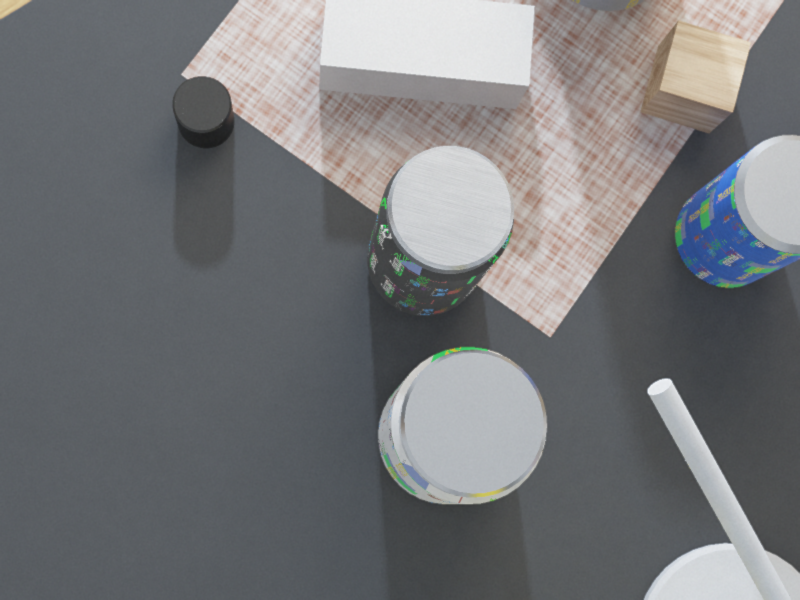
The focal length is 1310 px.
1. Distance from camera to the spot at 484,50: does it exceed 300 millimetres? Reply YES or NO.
YES
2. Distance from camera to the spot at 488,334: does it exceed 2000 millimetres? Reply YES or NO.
NO
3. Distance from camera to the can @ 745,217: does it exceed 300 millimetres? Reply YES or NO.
YES
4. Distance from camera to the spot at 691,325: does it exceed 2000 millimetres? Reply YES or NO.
NO
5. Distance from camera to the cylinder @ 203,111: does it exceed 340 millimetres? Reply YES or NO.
YES
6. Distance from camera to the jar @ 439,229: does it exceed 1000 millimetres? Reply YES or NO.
NO
